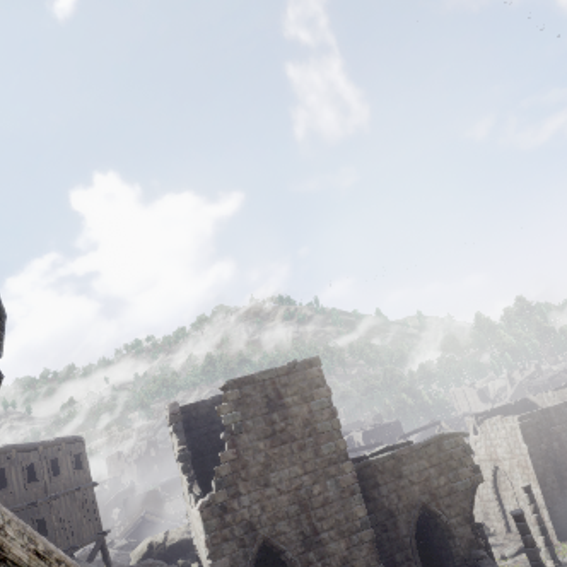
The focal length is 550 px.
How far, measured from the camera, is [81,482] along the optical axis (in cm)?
3337

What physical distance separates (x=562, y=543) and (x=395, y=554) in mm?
12895

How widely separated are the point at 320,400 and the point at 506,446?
59.2 ft

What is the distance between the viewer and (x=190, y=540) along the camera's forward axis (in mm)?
35201

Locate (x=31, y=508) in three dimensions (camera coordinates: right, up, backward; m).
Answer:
(-12.61, -11.23, -28.50)

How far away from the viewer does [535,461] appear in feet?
105

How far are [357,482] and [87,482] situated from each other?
19.7 m

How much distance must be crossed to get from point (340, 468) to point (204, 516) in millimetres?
5362

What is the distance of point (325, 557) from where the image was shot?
20.4 m

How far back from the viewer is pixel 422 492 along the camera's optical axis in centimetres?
2314

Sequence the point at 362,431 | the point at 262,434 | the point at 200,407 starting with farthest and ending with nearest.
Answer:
the point at 362,431
the point at 200,407
the point at 262,434

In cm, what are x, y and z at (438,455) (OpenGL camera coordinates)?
(668, -734, -2382)

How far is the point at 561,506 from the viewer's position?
104 feet

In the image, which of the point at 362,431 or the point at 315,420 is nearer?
the point at 315,420

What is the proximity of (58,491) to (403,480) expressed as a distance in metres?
19.3

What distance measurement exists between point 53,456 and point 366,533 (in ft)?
62.6

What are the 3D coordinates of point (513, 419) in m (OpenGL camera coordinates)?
(13.88, -8.13, -33.14)

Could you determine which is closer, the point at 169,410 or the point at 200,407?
the point at 169,410

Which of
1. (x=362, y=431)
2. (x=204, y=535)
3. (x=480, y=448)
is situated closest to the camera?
(x=204, y=535)

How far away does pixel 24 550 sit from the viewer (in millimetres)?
1210

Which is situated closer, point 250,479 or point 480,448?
point 250,479

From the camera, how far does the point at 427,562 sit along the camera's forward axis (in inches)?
1004

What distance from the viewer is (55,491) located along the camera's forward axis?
30.8 m
